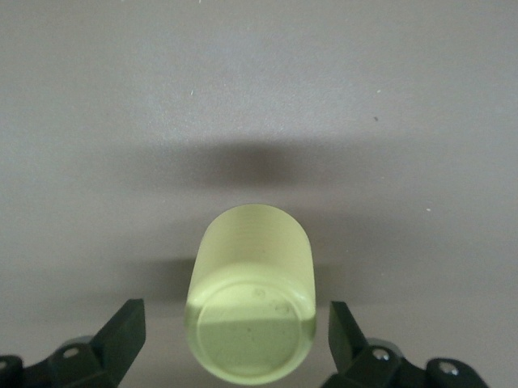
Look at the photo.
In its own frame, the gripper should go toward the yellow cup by 0.7 cm to the right and 2.0 cm up.
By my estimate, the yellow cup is 12.4 cm from the camera.
